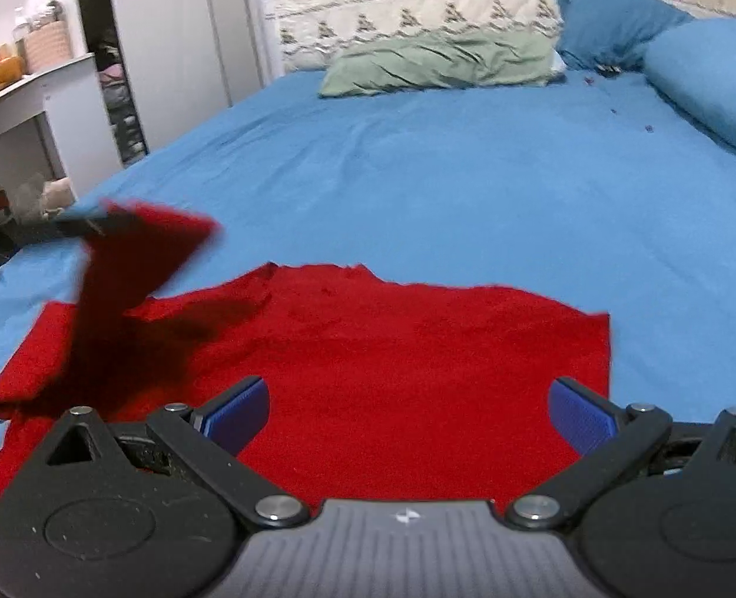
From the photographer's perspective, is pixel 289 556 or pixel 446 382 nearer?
pixel 289 556

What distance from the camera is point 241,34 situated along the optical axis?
149.0 centimetres

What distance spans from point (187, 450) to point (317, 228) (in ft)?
1.497

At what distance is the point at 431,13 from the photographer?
1.201 meters

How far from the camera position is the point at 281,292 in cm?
40.1

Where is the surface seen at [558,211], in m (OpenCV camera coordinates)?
(0.215, -0.099, 0.456)

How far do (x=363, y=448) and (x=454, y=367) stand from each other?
85 mm

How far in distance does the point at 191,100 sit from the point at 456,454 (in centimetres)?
148.1

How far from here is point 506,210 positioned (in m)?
0.479

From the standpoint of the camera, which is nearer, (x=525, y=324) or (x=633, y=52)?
(x=525, y=324)

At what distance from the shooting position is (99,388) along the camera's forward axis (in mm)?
320

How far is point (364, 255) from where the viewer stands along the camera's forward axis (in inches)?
17.40

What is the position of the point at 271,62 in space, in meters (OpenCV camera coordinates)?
(-0.398, -0.921, 1.511)

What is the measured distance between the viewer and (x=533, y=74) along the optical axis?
0.957 m

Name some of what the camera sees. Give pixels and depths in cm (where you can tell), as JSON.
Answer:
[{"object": "blue bedsheet", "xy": [488, 178]}, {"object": "raised red sleeve", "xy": [123, 265]}, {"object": "green pillow", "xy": [440, 61], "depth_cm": 99.8}, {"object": "red garment", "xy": [400, 373], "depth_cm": 29.1}, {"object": "desk", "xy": [5, 96]}, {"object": "blue pillow", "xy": [611, 20], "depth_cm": 95.1}]

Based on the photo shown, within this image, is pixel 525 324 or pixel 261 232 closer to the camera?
pixel 525 324

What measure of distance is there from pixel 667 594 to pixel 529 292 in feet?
1.046

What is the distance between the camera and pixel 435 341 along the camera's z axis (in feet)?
1.027
